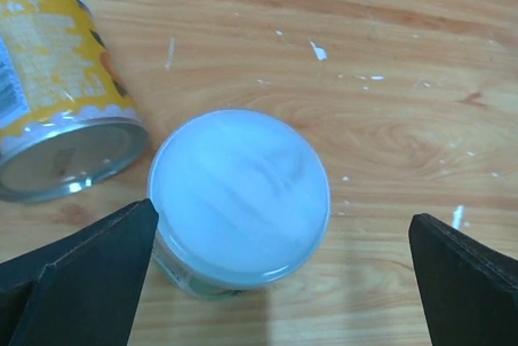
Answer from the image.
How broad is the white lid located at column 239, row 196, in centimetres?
6.6 centimetres
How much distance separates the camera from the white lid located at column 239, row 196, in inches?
6.4 inches
